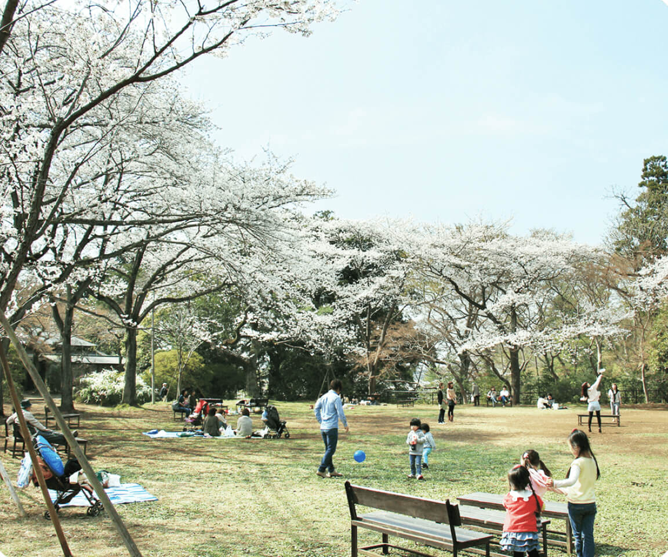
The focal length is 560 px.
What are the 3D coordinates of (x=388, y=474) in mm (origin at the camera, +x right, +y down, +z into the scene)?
(878, 3168, 9039)

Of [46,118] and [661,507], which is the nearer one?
[661,507]

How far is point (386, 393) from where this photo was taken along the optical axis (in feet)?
113

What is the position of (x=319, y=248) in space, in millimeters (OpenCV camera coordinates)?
(-871, -1830, 34219)

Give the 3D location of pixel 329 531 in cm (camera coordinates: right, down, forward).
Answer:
(-4, 258, 568)

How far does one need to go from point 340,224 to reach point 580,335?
611 inches

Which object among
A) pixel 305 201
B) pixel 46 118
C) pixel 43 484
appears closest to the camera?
pixel 43 484

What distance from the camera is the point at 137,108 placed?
12.8m

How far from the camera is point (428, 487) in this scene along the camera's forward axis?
789 centimetres

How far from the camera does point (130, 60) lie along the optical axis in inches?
482

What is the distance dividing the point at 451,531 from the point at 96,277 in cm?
1791

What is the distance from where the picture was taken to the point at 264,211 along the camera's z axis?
570 inches

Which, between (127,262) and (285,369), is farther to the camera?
(285,369)

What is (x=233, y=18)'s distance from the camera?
8039mm

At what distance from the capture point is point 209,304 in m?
33.9

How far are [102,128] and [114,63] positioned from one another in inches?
66.3

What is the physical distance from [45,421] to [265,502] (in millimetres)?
10912

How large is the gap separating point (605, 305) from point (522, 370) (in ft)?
34.7

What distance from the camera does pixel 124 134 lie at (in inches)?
516

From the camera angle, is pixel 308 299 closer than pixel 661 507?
No

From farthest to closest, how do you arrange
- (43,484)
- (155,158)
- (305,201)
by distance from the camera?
(305,201)
(155,158)
(43,484)

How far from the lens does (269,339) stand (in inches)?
1282

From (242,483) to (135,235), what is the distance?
14.2 metres
